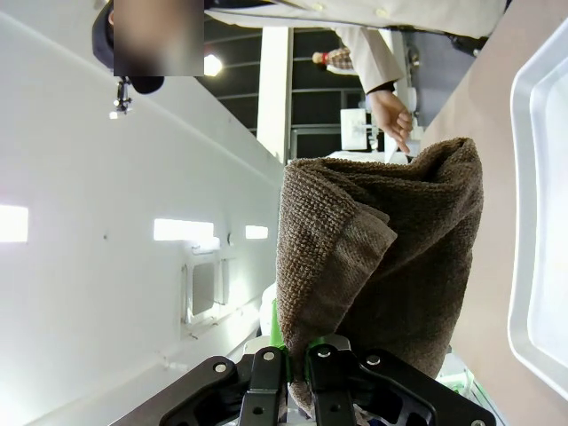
Relative to the camera, point <209, 185> sits at a depth of 335 cm.
Relative to the camera, point <254, 396> sits at a depth of 9 cm.
Relative to the camera, point <94, 331> sits at a depth of 174 cm.
Relative to the camera, point <43, 282> sits at a depth of 139 cm.
Relative to the camera, point <233, 247> sits at a depth of 394 cm.
Relative to the camera, point <552, 123> sits at a depth of 27 cm.
